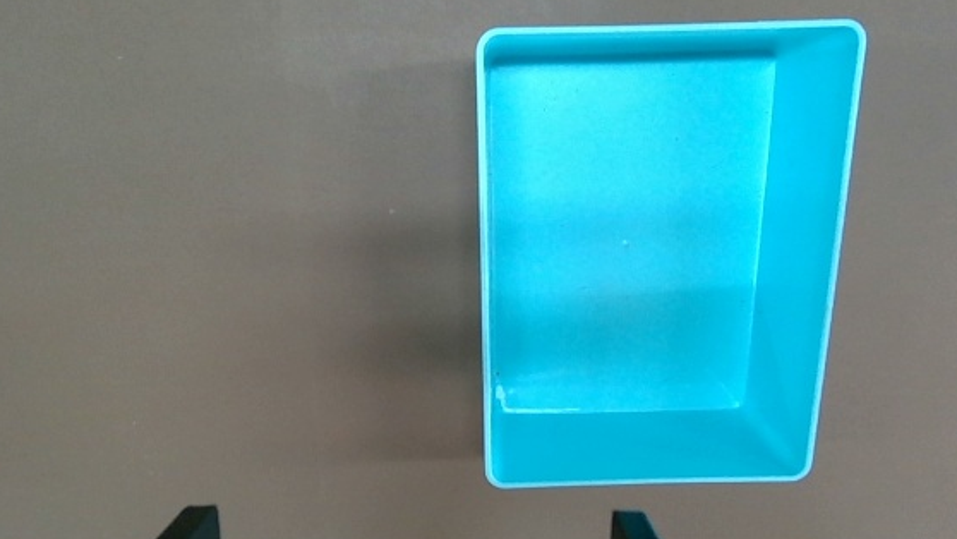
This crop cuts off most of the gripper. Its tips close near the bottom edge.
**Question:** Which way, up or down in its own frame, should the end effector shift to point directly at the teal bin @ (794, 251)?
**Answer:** up

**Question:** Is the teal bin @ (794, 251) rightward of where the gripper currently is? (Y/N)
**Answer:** Y

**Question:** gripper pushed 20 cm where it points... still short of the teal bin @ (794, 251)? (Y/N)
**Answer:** Y

